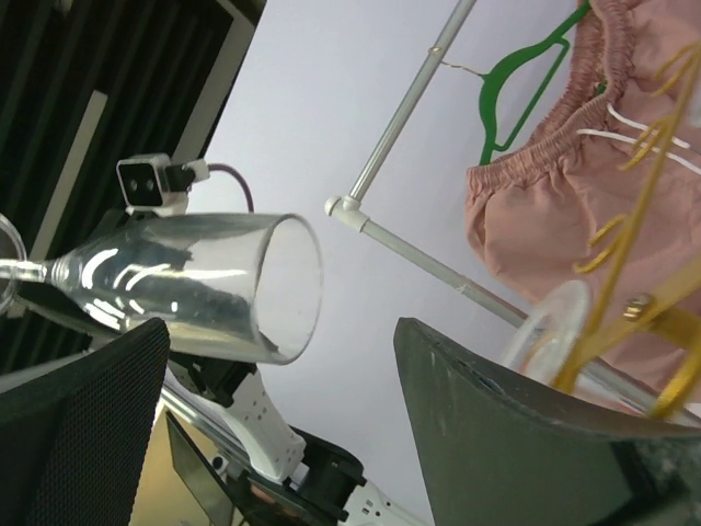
1. At which pixel can you see a rack, and how far away, in centimeters? Answer 'absent' if you can't see it.
column 681, row 312, 13.1 centimeters
